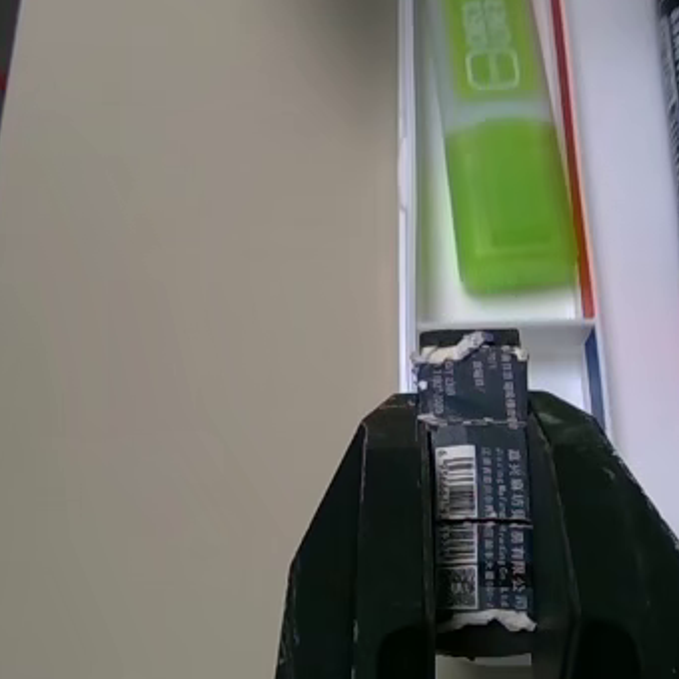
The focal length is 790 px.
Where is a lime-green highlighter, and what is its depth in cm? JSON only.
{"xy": [508, 186], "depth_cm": 17.1}
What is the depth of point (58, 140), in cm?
19.2
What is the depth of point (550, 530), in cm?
9.1
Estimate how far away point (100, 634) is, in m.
0.151
